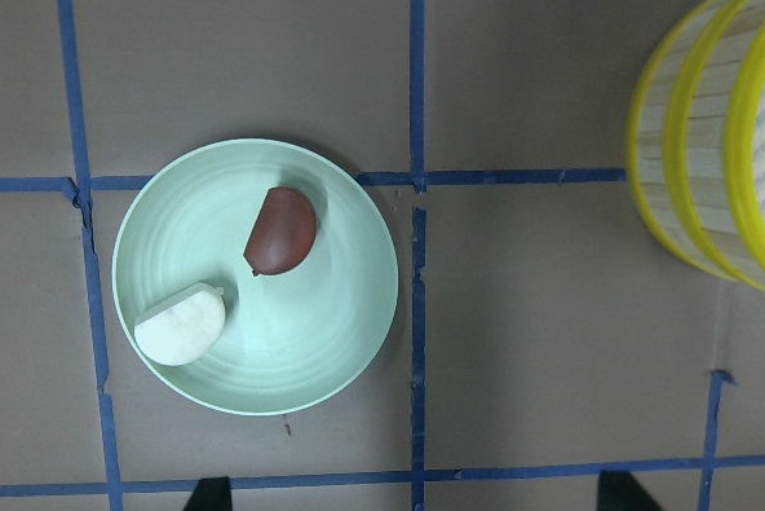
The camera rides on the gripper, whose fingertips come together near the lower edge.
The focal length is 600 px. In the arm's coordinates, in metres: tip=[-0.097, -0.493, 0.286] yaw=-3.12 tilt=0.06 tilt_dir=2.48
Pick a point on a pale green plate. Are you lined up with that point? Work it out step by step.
Pale green plate: at (306, 326)
Where the gripper would land: (363, 295)
Offset right in the picture: about -0.044 m
Offset up in the picture: about -0.025 m
Picture right, in the arm's axes = (cos(yaw), sin(yaw)) = (cos(-3.12), sin(-3.12)) = (-1.000, -0.022)
Picture up, in the arm's axes = (-sin(yaw), cos(yaw)) = (0.022, -1.000)
Move = offset right * picture right + offset up * picture up = -0.044 * (-1.000, -0.022) + (-0.025) * (0.022, -1.000) = (0.043, 0.026) m
New position = tip + move = (-0.097, -0.493) + (0.043, 0.026) = (-0.054, -0.467) m
Distance to move = sqrt(0.043^2 + 0.026^2) = 0.050 m
Lined up (within 0.02 m)? 0.050 >= 0.02, so no
